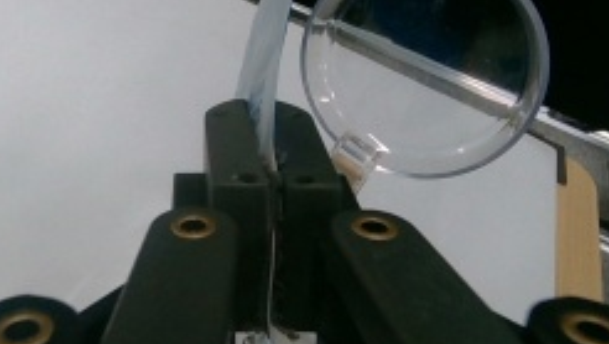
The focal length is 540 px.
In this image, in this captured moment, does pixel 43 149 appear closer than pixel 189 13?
Yes

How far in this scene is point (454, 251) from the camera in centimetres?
34.6

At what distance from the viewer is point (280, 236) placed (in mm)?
91

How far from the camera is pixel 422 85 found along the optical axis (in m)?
0.202

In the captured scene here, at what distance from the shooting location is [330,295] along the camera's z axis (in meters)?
0.084

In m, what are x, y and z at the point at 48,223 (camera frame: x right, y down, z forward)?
(-0.132, 0.027, 0.260)

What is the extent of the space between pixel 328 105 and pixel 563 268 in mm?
245

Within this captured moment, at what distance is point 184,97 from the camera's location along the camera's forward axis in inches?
13.69

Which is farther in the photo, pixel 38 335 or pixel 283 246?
pixel 283 246

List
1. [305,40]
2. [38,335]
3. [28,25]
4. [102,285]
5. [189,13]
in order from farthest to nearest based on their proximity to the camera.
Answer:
[189,13] → [28,25] → [102,285] → [305,40] → [38,335]

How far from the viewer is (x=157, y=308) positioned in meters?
0.060

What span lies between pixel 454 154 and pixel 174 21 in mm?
267

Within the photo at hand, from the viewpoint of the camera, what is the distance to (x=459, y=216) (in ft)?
1.201

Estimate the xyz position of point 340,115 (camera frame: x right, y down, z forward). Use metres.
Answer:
(0.013, -0.022, 0.207)

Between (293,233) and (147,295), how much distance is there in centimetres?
3.3

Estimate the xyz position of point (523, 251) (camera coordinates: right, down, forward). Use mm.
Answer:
(136, 50, 368)

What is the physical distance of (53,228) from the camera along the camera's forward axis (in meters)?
0.260

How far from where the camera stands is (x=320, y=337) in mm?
88

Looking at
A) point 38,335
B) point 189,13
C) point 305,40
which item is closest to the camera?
point 38,335

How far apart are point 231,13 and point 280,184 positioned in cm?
35.6

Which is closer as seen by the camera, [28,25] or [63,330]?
[63,330]

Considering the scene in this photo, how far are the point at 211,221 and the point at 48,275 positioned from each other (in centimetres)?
20.4

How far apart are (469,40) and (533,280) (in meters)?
0.215
